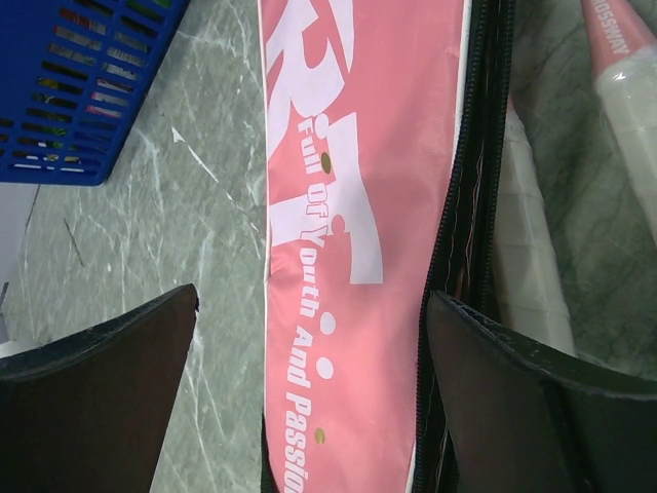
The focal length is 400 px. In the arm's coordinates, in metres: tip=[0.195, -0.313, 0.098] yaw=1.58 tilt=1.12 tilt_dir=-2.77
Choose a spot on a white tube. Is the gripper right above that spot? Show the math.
White tube: at (530, 297)
Where the gripper would land: (372, 298)
Gap right in the image: about 0.063 m
Gap up in the image: about 0.000 m
Image right, in the arm's axes = (cos(yaw), sin(yaw)) = (cos(1.58), sin(1.58)) = (-0.009, 1.000)
Image up, in the arm's axes = (-sin(yaw), cos(yaw)) = (-1.000, -0.009)
Move = gap right * image right + gap up * image up = 0.063 * (-0.009, 1.000) + 0.000 * (-1.000, -0.009) = (-0.001, 0.063) m
Target = tip + move = (0.195, -0.313) + (-0.001, 0.063) = (0.194, -0.250) m
Length of the move = sqrt((-0.001)^2 + 0.063^2) = 0.063 m
Lined up (within 0.02 m)? 0.063 >= 0.02, so no
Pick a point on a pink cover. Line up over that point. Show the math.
Pink cover: at (361, 74)
Where the gripper would land: (372, 298)
Gap right in the image: about 0.000 m
Gap up in the image: about 0.105 m
Image right, in the arm's axes = (cos(yaw), sin(yaw)) = (cos(1.58), sin(1.58)) = (-0.009, 1.000)
Image up, in the arm's axes = (-sin(yaw), cos(yaw)) = (-1.000, -0.009)
Move = gap right * image right + gap up * image up = 0.000 * (-0.009, 1.000) + 0.105 * (-1.000, -0.009) = (-0.105, -0.001) m
Target = tip + move = (0.195, -0.313) + (-0.105, -0.001) = (0.090, -0.314) m
Length of the move = sqrt((-0.105)^2 + (-0.001)^2) = 0.105 m
Lined up to begin with (within 0.02 m)? 0.105 >= 0.02, so no
